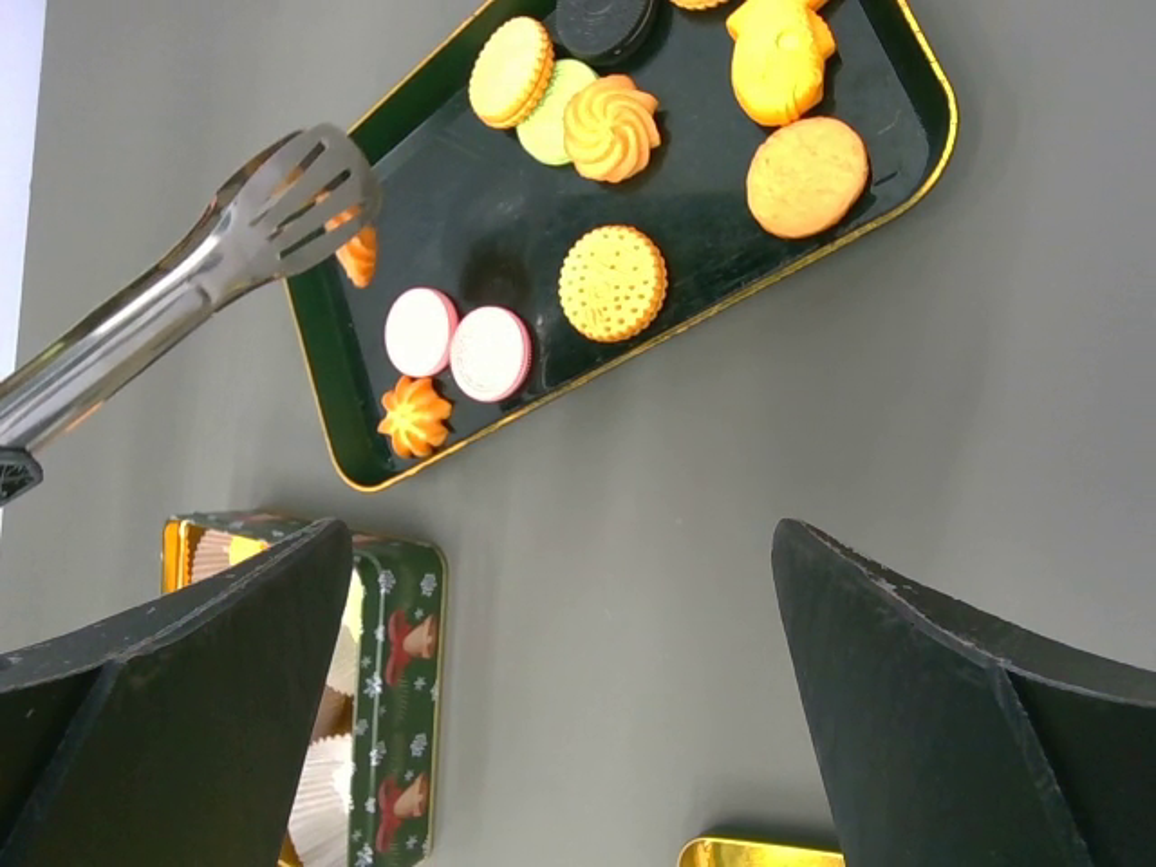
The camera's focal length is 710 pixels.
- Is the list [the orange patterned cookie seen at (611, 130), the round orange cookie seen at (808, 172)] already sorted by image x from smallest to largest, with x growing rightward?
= yes
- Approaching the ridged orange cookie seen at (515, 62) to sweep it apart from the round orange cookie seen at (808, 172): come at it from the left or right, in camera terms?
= right
